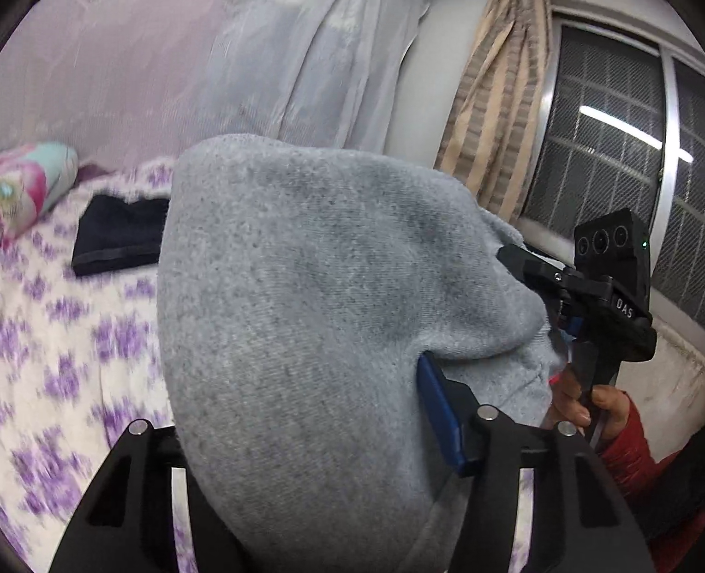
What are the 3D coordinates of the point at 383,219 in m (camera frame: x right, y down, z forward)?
(0.010, -0.022, 0.091)

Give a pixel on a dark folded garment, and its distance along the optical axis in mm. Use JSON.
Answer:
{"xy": [119, 236], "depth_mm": 305}

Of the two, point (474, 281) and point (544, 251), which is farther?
point (544, 251)

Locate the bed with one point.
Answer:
[55,345]

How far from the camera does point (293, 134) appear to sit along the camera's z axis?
2.466ft

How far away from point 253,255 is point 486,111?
0.88 m

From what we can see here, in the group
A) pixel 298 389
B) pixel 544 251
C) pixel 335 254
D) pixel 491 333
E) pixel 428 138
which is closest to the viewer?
pixel 298 389

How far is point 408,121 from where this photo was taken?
38.37 inches

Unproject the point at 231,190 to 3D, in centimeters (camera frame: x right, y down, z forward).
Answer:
(-3.3, -2.7, 7.0)

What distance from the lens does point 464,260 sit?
3.98 inches

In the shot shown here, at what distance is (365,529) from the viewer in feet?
0.19

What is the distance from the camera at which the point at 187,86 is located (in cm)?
50.7

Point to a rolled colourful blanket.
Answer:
[18, 192]

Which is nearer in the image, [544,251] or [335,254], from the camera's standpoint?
[335,254]

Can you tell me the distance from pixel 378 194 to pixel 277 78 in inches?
31.55

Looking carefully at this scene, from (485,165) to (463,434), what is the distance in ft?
2.68

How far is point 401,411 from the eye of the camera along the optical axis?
0.09m

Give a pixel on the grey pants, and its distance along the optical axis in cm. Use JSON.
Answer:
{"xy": [299, 308], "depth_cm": 7.0}

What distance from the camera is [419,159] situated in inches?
39.51

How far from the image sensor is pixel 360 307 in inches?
3.33

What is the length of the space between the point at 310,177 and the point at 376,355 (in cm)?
5.8
